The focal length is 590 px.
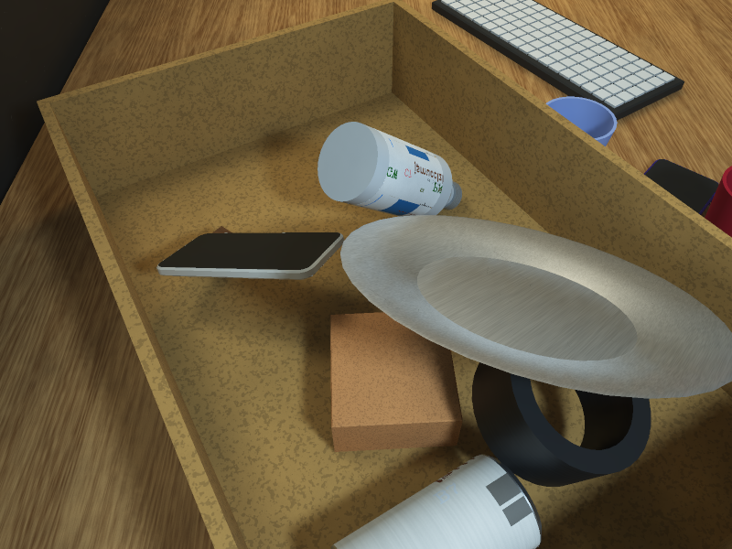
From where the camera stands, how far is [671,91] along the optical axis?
2.436 feet

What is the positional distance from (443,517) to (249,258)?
0.801 ft

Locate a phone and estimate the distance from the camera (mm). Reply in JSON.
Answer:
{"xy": [253, 255], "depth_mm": 476}

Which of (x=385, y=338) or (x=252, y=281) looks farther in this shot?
(x=252, y=281)

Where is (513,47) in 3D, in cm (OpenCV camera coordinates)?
(20.3, -31.2, 80.5)

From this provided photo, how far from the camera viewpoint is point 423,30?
640 mm

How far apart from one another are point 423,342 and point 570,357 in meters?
0.15

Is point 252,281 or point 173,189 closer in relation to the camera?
point 252,281

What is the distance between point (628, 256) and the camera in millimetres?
508

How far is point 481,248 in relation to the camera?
1.511 feet

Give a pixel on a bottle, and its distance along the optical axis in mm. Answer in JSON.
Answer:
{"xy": [384, 173], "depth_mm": 477}

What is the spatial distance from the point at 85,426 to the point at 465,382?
307 millimetres

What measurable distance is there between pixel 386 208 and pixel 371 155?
60 millimetres

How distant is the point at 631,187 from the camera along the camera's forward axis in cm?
47.4

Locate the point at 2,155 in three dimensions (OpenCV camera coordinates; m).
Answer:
(-0.413, -0.136, 0.666)

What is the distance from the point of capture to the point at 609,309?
39.9cm

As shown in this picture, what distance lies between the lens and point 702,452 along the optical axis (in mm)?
442

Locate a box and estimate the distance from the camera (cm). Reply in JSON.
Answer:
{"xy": [390, 386], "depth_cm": 43.3}

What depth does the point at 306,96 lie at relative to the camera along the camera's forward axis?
0.69 m

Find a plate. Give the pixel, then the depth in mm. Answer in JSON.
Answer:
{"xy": [540, 306], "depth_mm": 385}
